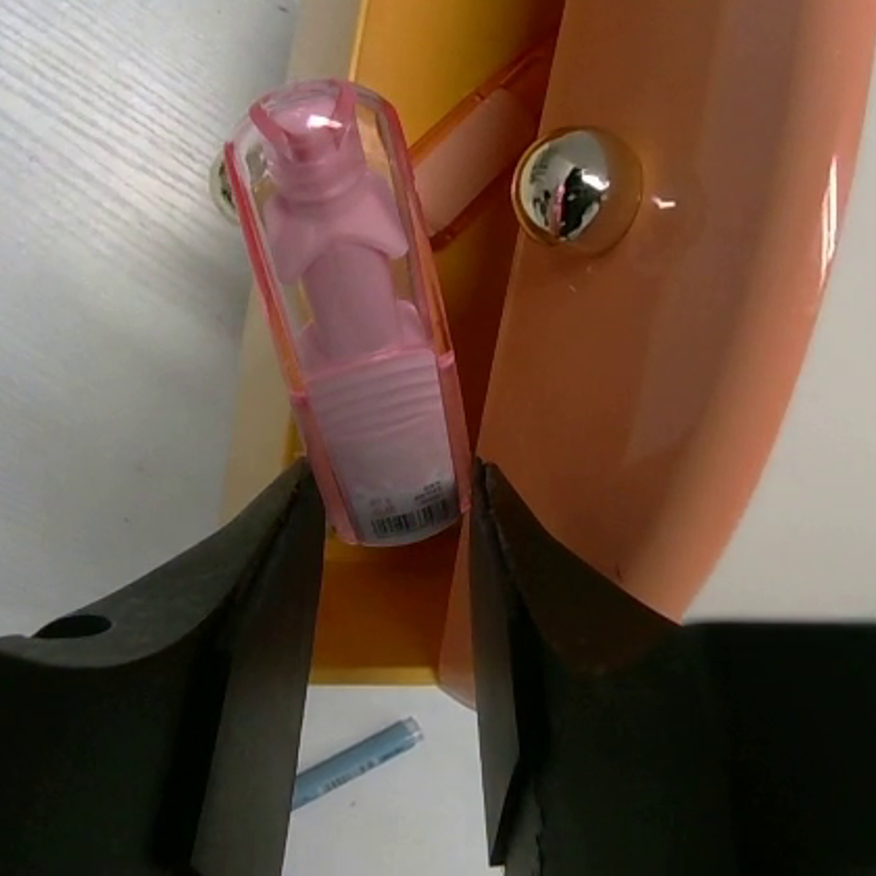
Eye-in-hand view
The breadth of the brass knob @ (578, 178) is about 22 millimeters.
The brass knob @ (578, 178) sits 138 millimeters from the camera.
